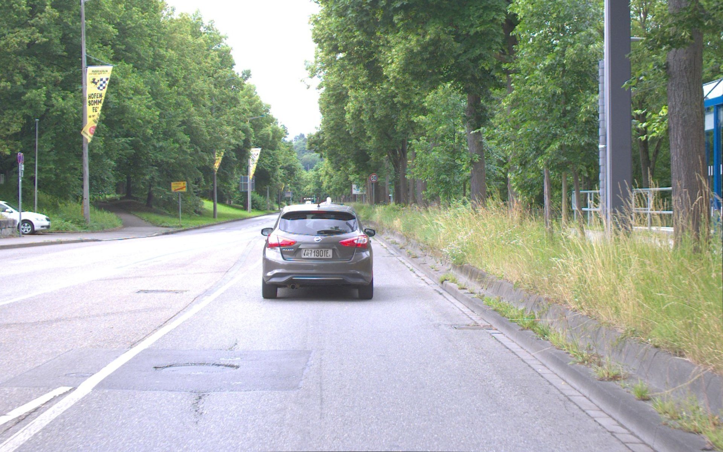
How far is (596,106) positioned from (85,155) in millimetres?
42446

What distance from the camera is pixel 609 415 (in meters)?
9.63

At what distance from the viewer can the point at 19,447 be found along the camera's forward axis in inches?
314

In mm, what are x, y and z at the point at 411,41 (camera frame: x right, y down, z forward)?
(1511, -5198, 37491)

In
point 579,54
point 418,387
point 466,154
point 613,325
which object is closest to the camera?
point 418,387

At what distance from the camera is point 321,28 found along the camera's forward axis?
136 ft

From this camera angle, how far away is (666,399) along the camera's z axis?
9301 mm

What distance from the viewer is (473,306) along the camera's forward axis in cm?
1941

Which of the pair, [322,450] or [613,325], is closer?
[322,450]

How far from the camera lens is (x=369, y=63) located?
135 ft

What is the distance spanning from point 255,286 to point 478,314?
260 inches

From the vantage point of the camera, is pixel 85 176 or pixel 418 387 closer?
pixel 418 387

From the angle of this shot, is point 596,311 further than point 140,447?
Yes

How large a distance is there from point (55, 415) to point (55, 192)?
61841 millimetres

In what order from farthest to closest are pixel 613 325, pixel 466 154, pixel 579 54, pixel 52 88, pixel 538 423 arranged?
pixel 52 88 → pixel 466 154 → pixel 579 54 → pixel 613 325 → pixel 538 423

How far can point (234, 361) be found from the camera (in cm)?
1244

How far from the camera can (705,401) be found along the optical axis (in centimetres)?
858

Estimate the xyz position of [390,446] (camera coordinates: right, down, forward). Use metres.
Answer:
(0.20, 1.41, 8.15)

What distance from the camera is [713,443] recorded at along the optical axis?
7.55 meters

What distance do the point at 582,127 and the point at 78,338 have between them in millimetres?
13575

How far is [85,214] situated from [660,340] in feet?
173

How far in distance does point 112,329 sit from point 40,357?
284cm

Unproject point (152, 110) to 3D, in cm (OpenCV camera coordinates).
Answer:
(-1037, -552, 6483)
